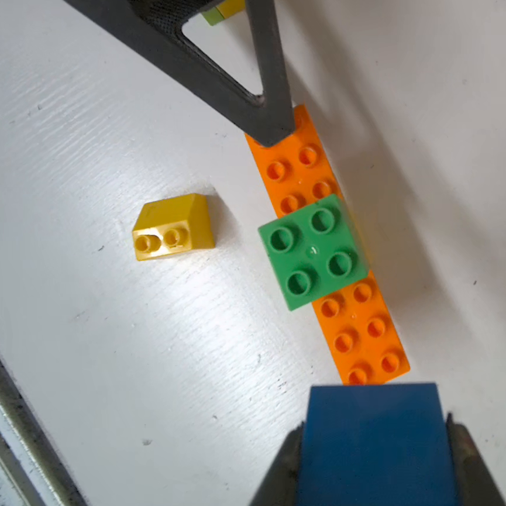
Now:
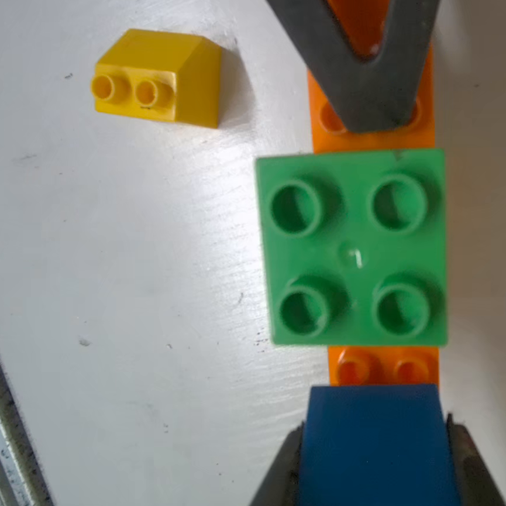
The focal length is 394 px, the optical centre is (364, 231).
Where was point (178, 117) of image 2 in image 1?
[193, 247]
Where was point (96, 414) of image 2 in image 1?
[168, 499]
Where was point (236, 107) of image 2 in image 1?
[224, 230]
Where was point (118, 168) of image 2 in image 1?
[149, 298]
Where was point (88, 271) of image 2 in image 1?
[140, 383]
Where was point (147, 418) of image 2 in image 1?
[210, 484]
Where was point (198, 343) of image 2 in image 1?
[236, 405]
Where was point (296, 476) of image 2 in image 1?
on the gripper
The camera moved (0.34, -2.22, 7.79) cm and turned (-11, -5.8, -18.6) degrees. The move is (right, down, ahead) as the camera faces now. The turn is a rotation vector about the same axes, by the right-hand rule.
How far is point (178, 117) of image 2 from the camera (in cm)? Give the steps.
Same point in image 1: (193, 247)
Lens distortion: small, but non-square pixels can throw off triangulation
Depth by eye ≈ 13.9 cm
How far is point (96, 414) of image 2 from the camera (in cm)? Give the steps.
Same point in image 1: (168, 499)
Lens distortion: small, but non-square pixels can throw off triangulation
Depth by eye ≈ 19.1 cm
